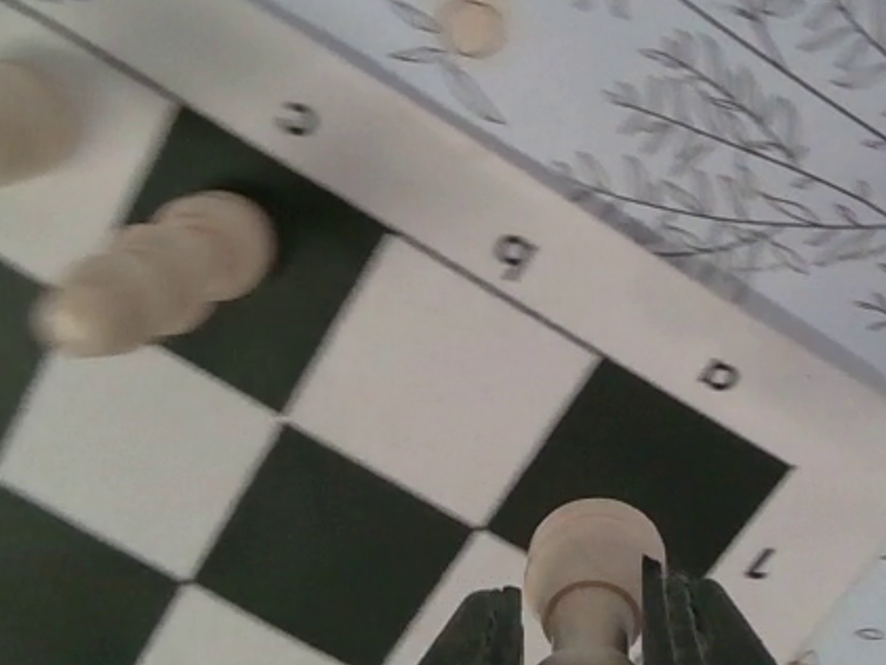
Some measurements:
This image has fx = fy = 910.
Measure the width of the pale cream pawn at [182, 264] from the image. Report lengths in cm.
Around 1.4 cm, I'd say.

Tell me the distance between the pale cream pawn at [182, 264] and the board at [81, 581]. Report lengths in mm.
I get 77 mm.

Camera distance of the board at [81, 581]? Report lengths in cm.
15.7 cm from the camera.

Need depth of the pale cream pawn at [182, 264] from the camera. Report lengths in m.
Roughly 0.114 m from the viewpoint.

